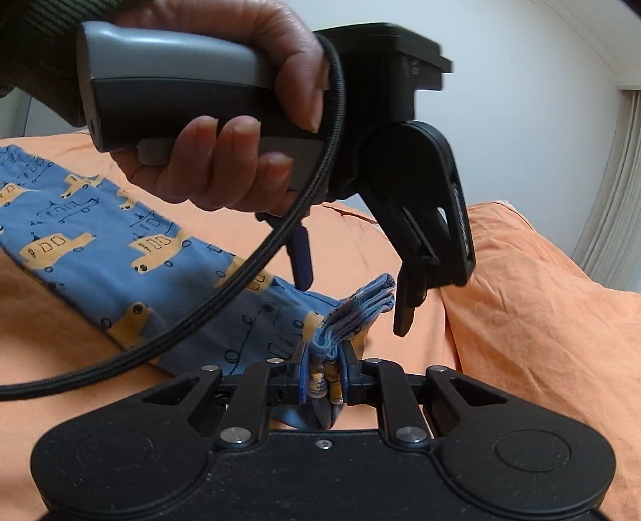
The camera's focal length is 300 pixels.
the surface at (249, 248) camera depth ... 343 mm
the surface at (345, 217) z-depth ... 645 mm
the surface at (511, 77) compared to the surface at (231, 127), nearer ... the surface at (231, 127)
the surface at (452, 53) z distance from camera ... 1234 mm
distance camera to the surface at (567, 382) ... 147 mm
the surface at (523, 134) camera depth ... 1390 mm
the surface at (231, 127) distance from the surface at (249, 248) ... 255 mm
